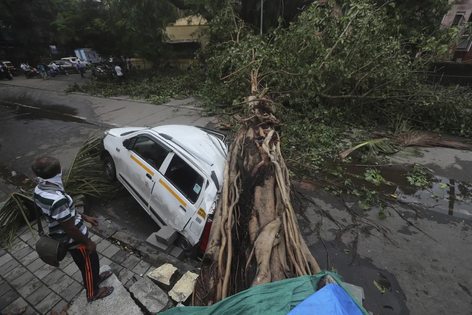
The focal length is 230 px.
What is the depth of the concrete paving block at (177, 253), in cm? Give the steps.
Opposite edges: (170, 250), (185, 257)
Real span ≈ 23.0 cm
Apparent span = √((185 − 170)² + (257 − 250)²) = 17 px
Distance = focal length × real span / apparent span = 230 × 23.0 / 17 = 311.2 cm
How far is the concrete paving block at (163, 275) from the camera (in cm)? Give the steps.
Opposite edges: (147, 273), (169, 284)
Real span ≈ 29.0 cm
Apparent span = √((169 − 147)² + (284 − 273)²) = 25 px
Distance = focal length × real span / apparent span = 230 × 29.0 / 25 = 266.8 cm
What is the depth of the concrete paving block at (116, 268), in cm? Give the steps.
Opposite edges: (108, 265), (119, 273)
Real span ≈ 17.2 cm
Apparent span = √((119 − 108)² + (273 − 265)²) = 14 px
Distance = focal length × real span / apparent span = 230 × 17.2 / 14 = 282.6 cm
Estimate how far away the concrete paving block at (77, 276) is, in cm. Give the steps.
Opposite edges: (74, 273), (83, 283)
Real span ≈ 17.7 cm
Apparent span = √((83 − 74)² + (283 − 273)²) = 13 px
Distance = focal length × real span / apparent span = 230 × 17.7 / 13 = 313.2 cm
